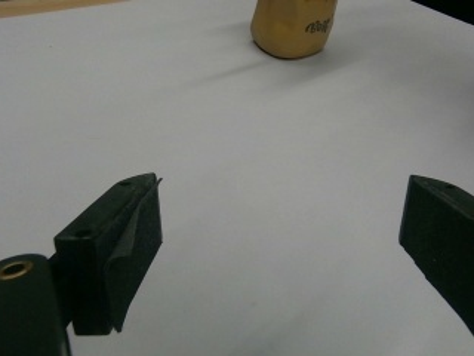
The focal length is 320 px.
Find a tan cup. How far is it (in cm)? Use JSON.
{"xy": [294, 25], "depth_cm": 30.1}
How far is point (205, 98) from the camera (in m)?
0.27
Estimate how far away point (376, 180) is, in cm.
22.5
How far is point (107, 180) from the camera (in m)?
0.19
